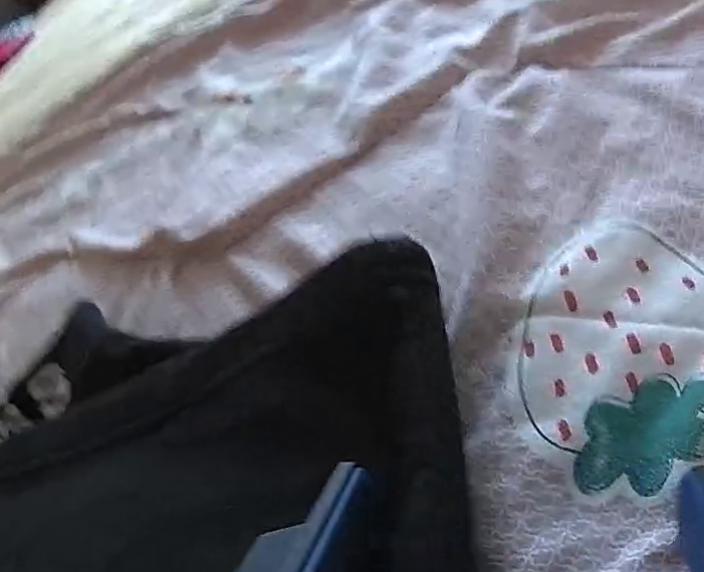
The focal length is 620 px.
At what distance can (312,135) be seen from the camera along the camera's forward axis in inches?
10.75

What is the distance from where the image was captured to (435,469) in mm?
131

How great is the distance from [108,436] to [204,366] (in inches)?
1.83

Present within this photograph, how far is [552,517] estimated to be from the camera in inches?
4.83

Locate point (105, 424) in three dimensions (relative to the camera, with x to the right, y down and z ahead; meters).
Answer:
(-0.083, 0.043, 0.189)

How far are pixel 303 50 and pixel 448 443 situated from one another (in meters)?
0.28

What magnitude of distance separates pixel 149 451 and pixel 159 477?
11 millimetres

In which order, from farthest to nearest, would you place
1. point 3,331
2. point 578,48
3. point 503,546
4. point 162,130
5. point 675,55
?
point 162,130
point 3,331
point 578,48
point 675,55
point 503,546

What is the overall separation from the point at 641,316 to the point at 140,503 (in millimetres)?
147

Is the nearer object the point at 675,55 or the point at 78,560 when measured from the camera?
the point at 78,560

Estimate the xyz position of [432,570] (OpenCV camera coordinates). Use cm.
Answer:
(1.4, 5.8, 11.6)

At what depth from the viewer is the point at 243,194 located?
10.44 inches

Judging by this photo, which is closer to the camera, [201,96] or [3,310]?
[3,310]

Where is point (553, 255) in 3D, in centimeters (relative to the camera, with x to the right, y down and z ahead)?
(5.6, -0.9, 16.5)

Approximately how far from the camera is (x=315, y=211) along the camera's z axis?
0.762ft

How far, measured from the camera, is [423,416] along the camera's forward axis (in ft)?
0.45

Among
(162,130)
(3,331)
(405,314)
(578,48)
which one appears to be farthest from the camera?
(162,130)

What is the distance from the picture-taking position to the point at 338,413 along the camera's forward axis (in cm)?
14.9

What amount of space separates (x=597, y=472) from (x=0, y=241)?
0.43m

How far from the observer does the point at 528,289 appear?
16.2 centimetres

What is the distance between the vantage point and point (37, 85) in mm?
690

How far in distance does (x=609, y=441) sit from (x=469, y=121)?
0.444 feet

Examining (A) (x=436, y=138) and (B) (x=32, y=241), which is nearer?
(A) (x=436, y=138)
